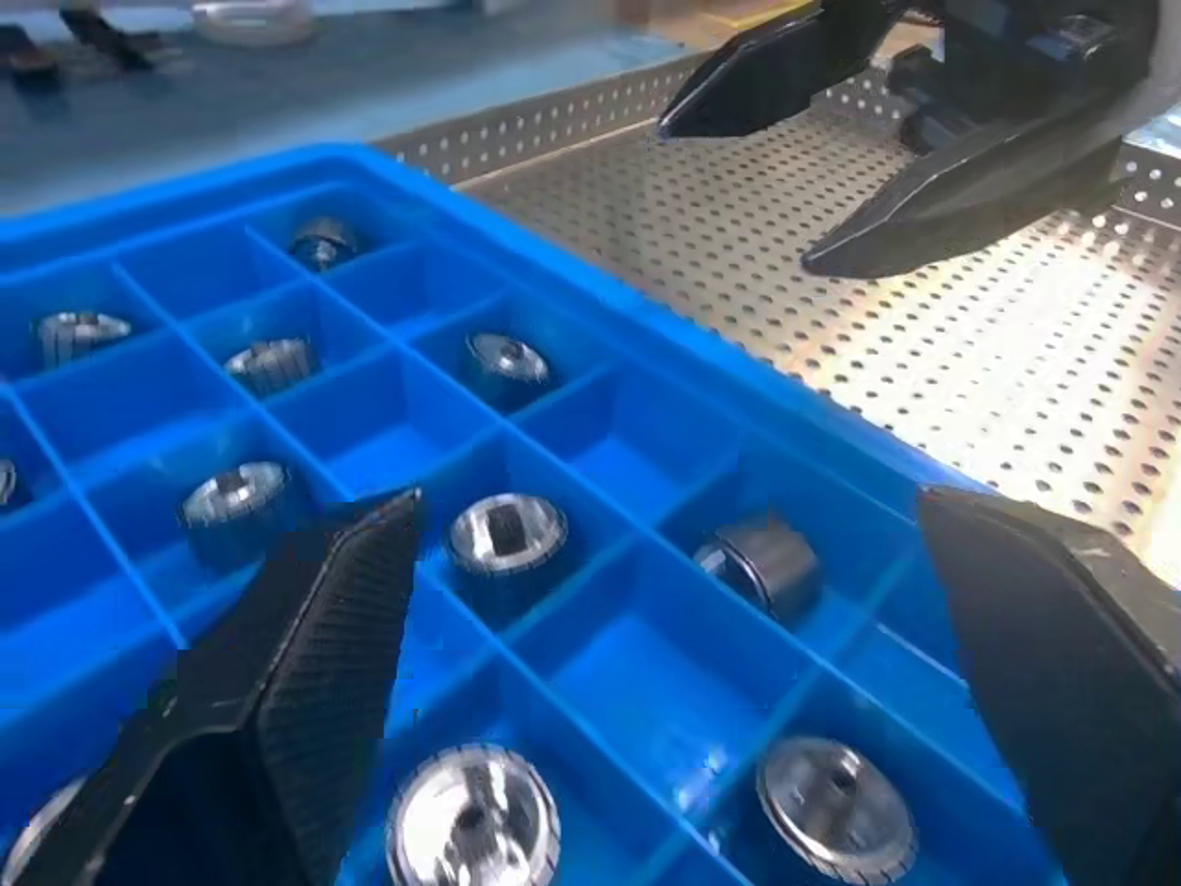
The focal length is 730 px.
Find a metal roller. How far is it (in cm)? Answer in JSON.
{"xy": [473, 820], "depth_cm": 15.6}
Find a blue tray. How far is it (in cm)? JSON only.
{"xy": [641, 683], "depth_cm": 20.1}
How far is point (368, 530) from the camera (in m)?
0.086
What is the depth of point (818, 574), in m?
0.210
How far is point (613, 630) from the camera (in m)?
0.213
